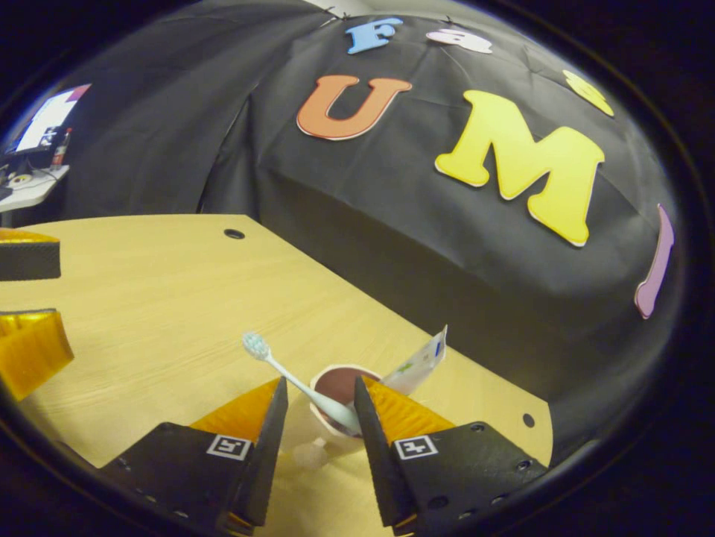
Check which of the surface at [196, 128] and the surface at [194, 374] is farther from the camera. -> the surface at [196, 128]
